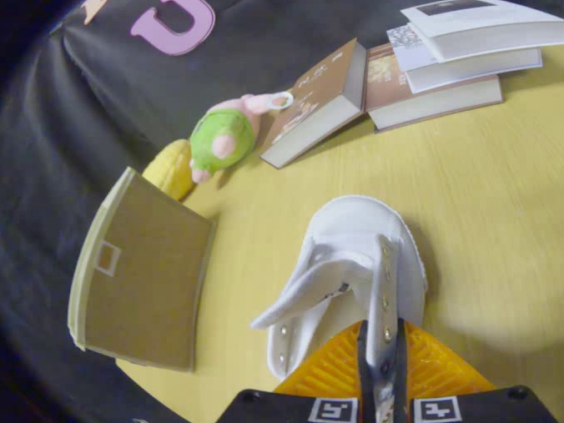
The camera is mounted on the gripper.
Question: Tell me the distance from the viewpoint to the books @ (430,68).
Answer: 9.0 in

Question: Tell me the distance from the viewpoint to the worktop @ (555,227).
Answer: 5.0 in

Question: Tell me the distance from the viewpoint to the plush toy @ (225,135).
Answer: 17.3 in

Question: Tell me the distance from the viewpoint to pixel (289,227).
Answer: 13.2 in

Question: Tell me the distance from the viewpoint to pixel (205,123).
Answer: 18.4 in

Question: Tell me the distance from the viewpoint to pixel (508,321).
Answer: 4.8 in

